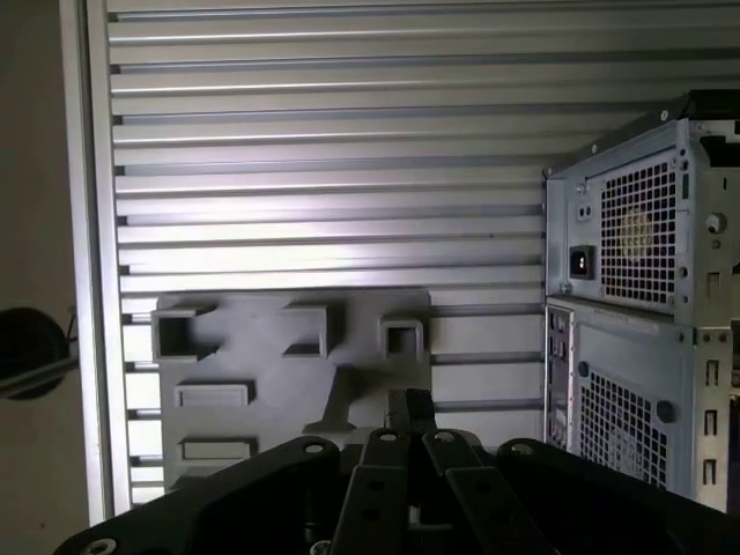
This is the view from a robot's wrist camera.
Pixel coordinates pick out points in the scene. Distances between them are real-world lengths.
The distance of point (x=304, y=44) from point (x=10, y=128) is about 118 cm.
Of point (x=10, y=128) and point (x=304, y=44), the lower depth value goes to point (x=304, y=44).
The range offset of point (x=252, y=216) beyond point (x=663, y=120) is 15 cm.
Between point (x=663, y=120) and point (x=341, y=242), the distance is 23 cm.
The z-distance from the camera to point (x=169, y=391) is 36 cm.
